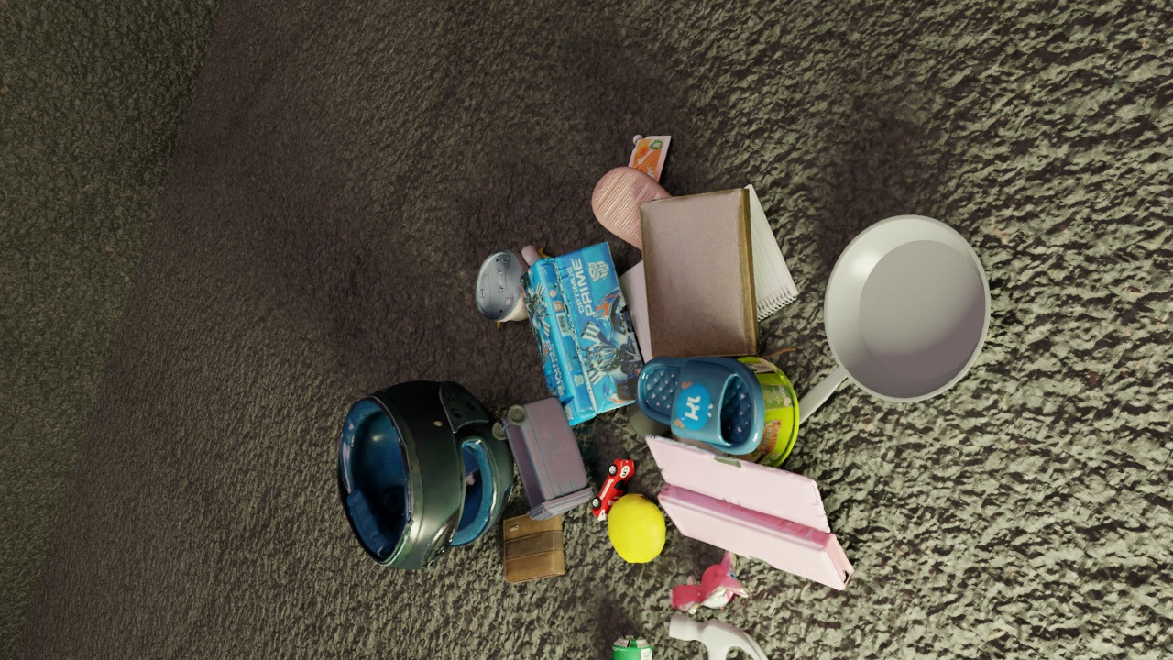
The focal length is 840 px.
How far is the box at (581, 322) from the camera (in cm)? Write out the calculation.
Edges: (560, 255), (605, 412)
Real span ≈ 23.9 cm
Span in the image = √((605 - 560)² + (412 - 255)²) = 163 px
Distance from the camera = focal length · real span / span in the image = 840 · 23.9 / 163 = 123.2 cm
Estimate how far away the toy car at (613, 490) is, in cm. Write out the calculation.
Edges: (629, 458), (597, 520)
Real span ≈ 9.6 cm
Span in the image = √((629 - 597)² + (520 - 458)²) = 70 px
Distance from the camera = focal length · real span / span in the image = 840 · 9.6 / 70 = 115.2 cm
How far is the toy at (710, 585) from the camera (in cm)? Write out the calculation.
Edges: (670, 603), (735, 575)
Real span ≈ 8.7 cm
Span in the image = √((735 - 670)² + (603 - 575)²) = 71 px
Distance from the camera = focal length · real span / span in the image = 840 · 8.7 / 71 = 102.9 cm
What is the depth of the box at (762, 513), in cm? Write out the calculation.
Edges: (658, 498), (852, 565)
Real span ≈ 23.8 cm
Span in the image = √((852 - 658)² + (565 - 498)²) = 205 px
Distance from the camera = focal length · real span / span in the image = 840 · 23.8 / 205 = 97.5 cm
